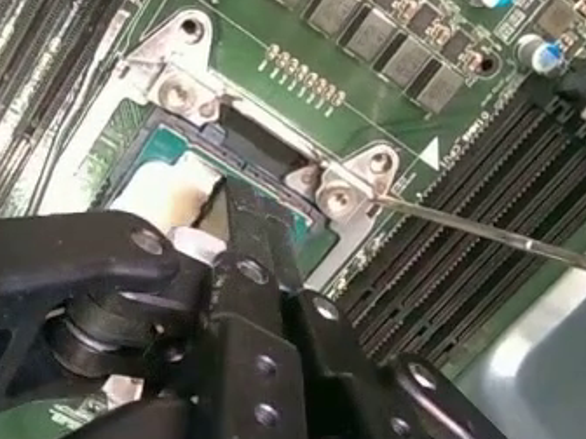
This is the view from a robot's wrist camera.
camera-to-point at <510, 27> distance: 16.9 centimetres
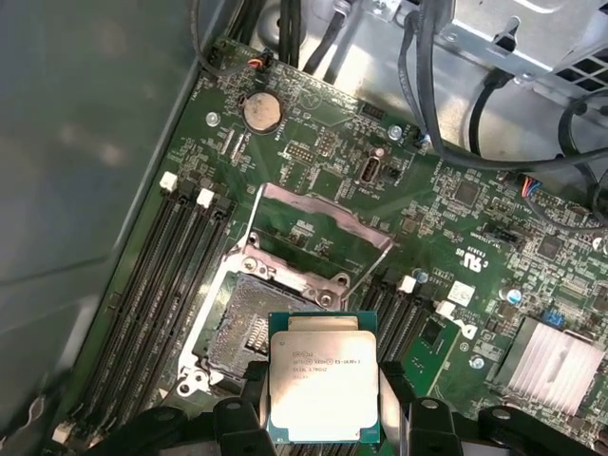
camera-to-point at <75, 26> distance: 11.0 centimetres
